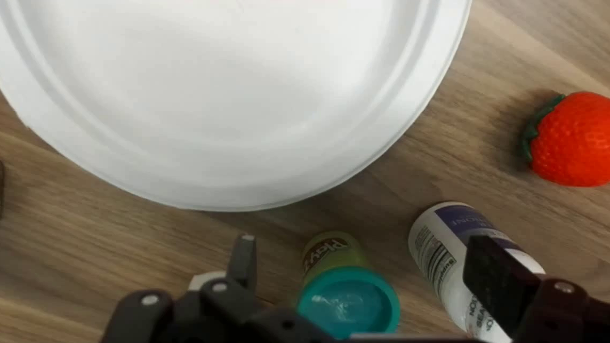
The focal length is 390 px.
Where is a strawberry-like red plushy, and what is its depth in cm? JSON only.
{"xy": [579, 140], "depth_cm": 17.7}
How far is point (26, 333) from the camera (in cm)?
25.4
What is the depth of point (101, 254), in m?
0.234
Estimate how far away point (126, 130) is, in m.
0.196
